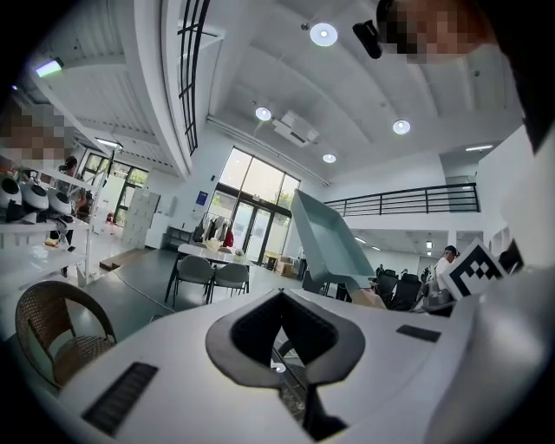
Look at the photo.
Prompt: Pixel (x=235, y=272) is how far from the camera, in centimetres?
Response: approx. 160.0 cm

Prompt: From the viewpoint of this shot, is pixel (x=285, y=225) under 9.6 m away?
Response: yes

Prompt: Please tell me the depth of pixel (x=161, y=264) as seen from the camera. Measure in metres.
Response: approx. 2.241 m

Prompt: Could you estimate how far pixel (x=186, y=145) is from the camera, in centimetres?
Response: approx. 250.2 cm

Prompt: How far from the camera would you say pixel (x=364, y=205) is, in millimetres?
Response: approx. 4328 mm

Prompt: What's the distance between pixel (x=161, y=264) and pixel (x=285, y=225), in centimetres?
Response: approx. 464.2 cm

